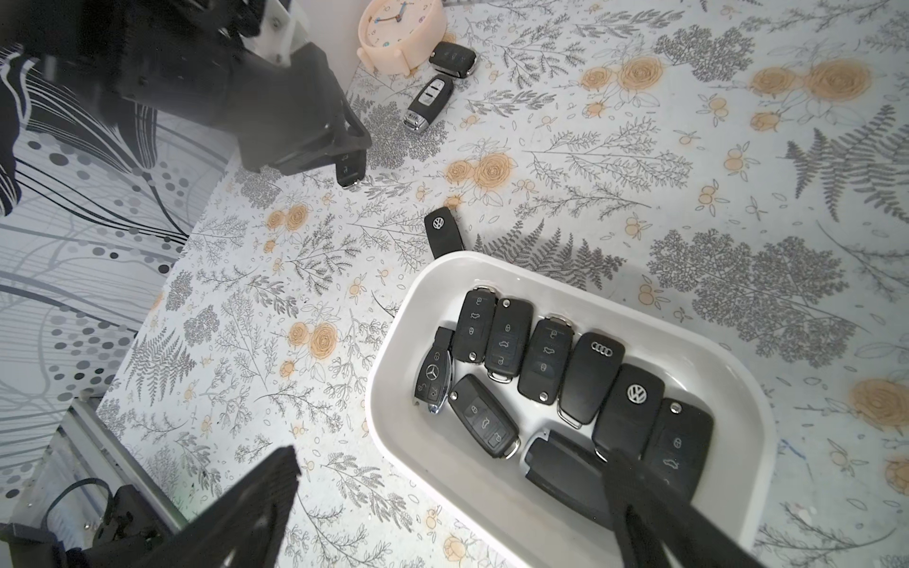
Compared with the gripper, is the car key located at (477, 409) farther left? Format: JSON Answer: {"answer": false}
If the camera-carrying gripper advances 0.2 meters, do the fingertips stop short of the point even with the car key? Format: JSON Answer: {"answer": false}
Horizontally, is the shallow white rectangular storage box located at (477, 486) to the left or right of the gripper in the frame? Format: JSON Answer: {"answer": "right"}
